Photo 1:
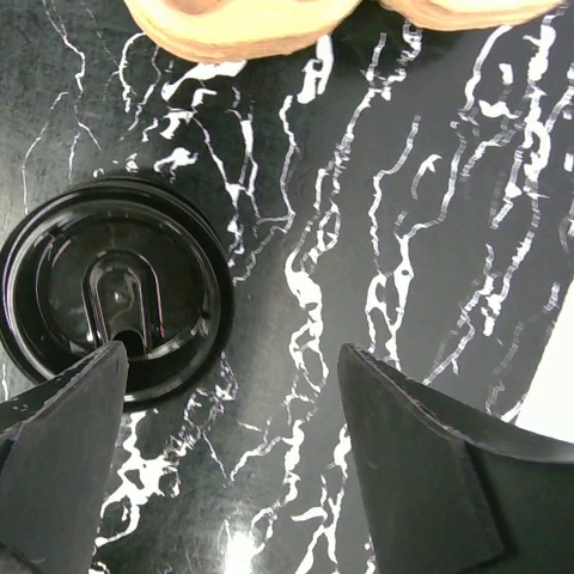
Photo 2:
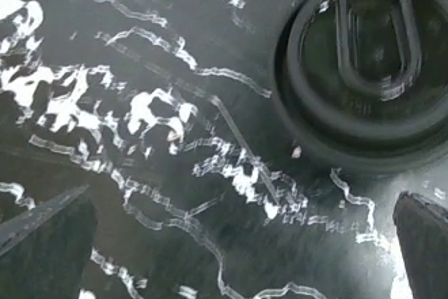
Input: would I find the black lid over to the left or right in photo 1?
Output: Left
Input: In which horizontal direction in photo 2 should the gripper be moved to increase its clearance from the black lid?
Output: Left
